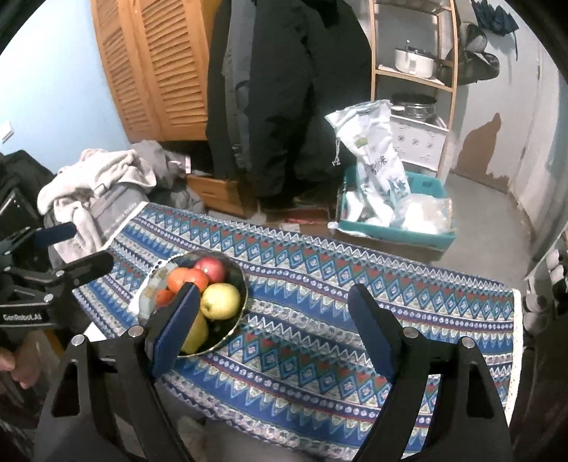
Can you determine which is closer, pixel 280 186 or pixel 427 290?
pixel 427 290

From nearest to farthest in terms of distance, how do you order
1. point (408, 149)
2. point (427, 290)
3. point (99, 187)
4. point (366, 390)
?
point (366, 390), point (427, 290), point (99, 187), point (408, 149)

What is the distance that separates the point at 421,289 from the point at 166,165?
1.013 metres

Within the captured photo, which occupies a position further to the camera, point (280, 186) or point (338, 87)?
point (280, 186)

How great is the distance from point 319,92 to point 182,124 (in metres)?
0.597

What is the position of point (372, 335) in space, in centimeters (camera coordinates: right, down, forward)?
(3.9, 4.5, 8.4)

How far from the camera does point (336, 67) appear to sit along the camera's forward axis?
0.486 m

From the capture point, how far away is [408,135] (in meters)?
0.616

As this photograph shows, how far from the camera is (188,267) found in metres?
0.478

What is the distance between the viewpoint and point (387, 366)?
6.6 cm

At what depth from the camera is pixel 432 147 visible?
59.7 cm

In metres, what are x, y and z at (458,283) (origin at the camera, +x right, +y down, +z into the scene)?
(0.384, 0.115, 0.369)

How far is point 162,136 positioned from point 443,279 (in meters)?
1.192

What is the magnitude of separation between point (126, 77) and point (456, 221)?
6.174 ft

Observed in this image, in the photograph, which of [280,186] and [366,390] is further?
[280,186]

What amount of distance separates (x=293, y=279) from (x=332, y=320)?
110 millimetres

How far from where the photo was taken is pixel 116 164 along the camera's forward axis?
1.876ft

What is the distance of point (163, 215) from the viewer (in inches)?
23.43

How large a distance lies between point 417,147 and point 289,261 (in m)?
0.592

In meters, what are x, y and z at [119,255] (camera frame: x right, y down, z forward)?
(-0.477, 0.075, 0.520)

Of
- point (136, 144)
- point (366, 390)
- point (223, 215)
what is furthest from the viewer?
point (223, 215)

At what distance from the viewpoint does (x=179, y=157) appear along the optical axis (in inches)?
39.57

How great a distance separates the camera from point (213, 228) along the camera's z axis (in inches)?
21.67
